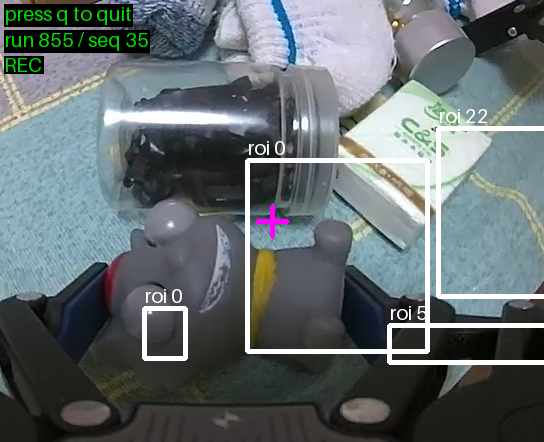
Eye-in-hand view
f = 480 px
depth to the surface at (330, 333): 12.5 cm
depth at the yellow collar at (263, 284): 12.9 cm
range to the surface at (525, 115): 22.7 cm
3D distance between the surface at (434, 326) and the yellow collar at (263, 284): 5.2 cm
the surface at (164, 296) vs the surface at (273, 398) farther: the surface at (273, 398)
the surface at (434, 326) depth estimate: 9.2 cm
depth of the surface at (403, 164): 17.3 cm
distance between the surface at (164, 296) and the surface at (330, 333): 4.5 cm
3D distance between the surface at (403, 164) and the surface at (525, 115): 11.0 cm
